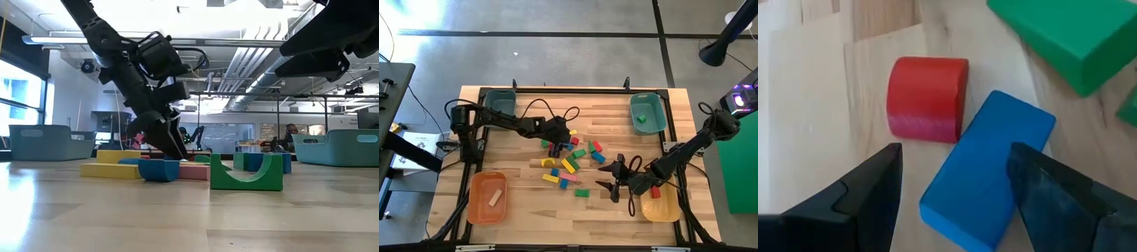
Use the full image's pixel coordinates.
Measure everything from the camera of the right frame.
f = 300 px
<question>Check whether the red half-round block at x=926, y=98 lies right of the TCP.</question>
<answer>No</answer>
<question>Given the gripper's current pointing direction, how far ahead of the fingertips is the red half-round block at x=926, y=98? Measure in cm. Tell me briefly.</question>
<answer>1.4 cm along the approach axis.</answer>
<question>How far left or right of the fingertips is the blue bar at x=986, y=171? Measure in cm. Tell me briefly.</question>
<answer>Just about 1.0 cm right.</answer>
